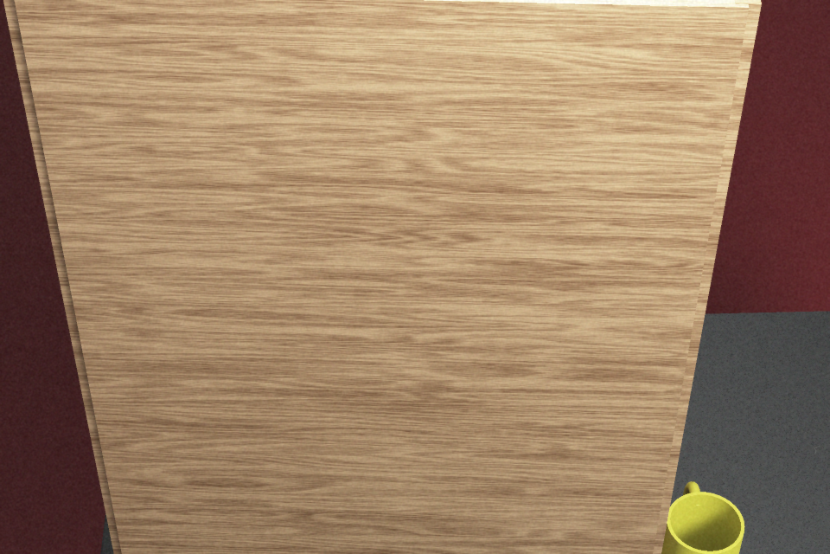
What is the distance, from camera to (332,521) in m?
1.456

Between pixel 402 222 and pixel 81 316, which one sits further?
pixel 81 316

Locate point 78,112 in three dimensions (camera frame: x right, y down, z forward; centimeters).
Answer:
(-23.2, -11.3, 114.5)

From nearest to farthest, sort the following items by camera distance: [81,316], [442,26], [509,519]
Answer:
[442,26] < [81,316] < [509,519]

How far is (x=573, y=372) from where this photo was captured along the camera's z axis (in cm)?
131.3

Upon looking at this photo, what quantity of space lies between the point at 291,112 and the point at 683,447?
0.704 m

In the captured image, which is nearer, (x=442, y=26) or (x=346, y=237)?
(x=442, y=26)

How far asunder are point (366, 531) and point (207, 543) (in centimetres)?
14.5

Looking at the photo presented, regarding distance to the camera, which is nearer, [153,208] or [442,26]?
[442,26]

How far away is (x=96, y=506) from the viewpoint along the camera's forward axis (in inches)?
94.04

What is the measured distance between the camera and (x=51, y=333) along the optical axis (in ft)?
8.645

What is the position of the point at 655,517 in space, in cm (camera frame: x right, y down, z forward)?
(20.9, 20.8, 143.8)

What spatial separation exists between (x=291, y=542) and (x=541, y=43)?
582mm

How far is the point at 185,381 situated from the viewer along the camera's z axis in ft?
4.376

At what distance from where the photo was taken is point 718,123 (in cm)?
113.4

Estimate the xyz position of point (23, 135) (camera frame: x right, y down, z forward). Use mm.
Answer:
(-705, -255, 2989)

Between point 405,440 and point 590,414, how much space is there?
15.5 centimetres

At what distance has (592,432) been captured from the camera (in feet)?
4.469

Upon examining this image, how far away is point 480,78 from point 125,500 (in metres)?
0.551

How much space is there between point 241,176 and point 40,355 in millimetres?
1507

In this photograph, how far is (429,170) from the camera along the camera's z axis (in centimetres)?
117.2

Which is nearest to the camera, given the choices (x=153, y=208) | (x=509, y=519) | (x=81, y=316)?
(x=153, y=208)

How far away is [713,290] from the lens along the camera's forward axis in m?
2.715
